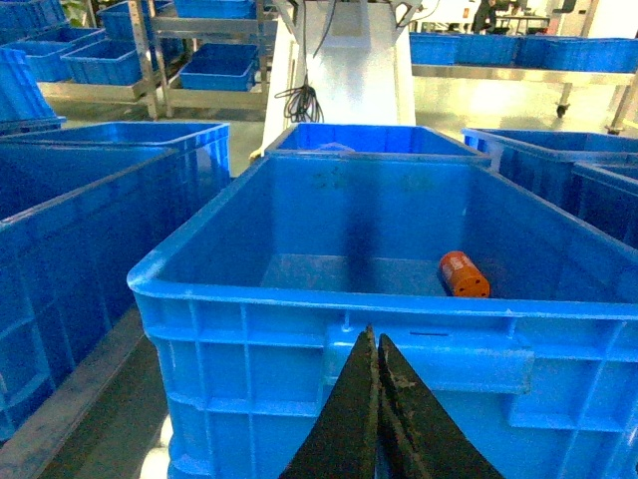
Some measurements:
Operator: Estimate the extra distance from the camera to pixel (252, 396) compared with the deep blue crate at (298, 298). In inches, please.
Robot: 1.3 inches
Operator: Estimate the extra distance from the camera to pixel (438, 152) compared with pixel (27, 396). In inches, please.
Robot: 22.0 inches
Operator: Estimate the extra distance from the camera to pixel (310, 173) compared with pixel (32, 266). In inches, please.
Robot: 11.0 inches
